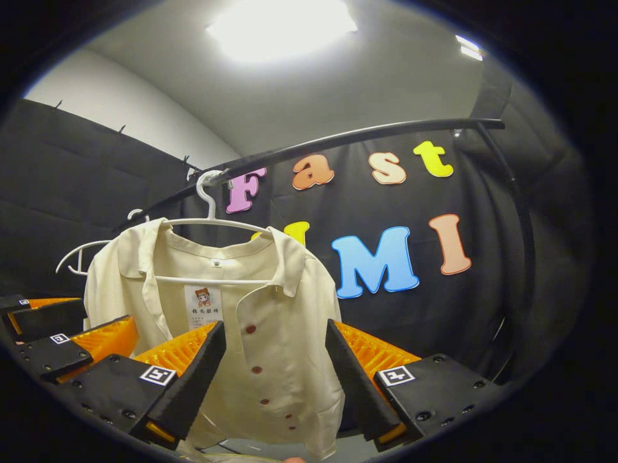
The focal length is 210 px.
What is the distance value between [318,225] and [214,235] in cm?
57.9

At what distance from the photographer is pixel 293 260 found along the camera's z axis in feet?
0.962

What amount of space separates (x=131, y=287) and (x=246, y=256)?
0.613 ft

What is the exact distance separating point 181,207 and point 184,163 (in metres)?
0.517

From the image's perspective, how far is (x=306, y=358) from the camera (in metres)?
0.261

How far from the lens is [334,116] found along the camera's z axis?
231.1 cm

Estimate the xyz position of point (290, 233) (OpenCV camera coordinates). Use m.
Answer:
(-0.086, 0.012, 0.975)

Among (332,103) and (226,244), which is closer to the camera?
(226,244)

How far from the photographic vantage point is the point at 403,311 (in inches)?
27.14

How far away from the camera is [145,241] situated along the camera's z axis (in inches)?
8.01

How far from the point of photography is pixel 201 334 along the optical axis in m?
0.108

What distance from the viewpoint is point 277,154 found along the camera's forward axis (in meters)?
0.252

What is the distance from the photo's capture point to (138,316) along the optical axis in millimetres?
181

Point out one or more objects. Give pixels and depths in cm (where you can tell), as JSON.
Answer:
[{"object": "hanger", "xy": [215, 222]}, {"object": "rail", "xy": [354, 138], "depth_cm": 22.9}, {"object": "paper tag", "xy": [203, 305], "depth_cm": 24.6}, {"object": "shirt", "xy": [250, 335], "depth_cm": 23.5}]

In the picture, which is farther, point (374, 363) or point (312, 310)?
point (312, 310)

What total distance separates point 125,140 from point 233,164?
2.612ft

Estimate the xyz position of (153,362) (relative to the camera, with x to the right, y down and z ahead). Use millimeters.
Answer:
(-75, 76, 60)

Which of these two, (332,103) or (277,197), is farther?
(332,103)
